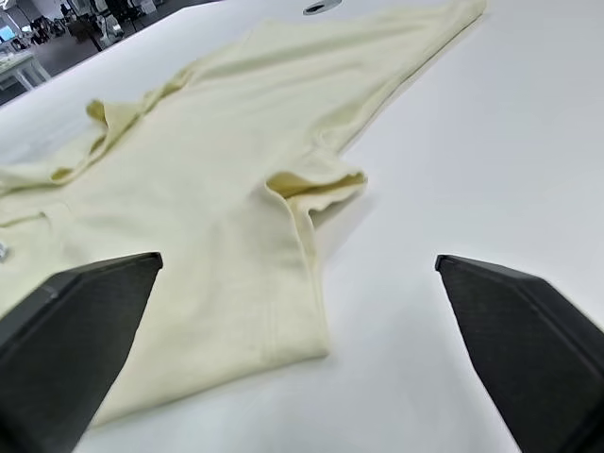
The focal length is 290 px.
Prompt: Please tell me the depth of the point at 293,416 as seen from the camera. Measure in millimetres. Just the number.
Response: 103

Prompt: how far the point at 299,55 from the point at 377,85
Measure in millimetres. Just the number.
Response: 139

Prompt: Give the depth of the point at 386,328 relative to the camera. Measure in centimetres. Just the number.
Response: 11.2

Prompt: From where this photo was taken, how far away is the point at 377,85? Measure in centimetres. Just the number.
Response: 22.4

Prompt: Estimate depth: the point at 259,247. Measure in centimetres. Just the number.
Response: 15.1

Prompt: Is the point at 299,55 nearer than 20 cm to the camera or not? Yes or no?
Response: no

